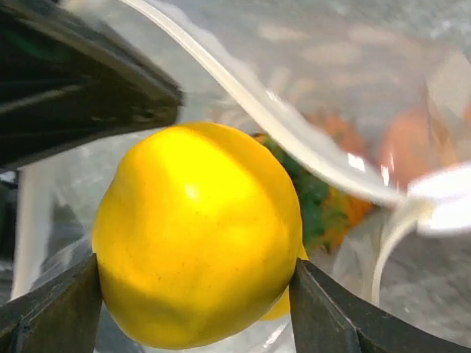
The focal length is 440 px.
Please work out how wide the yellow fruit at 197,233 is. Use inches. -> 2.4
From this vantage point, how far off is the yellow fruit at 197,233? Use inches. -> 4.5
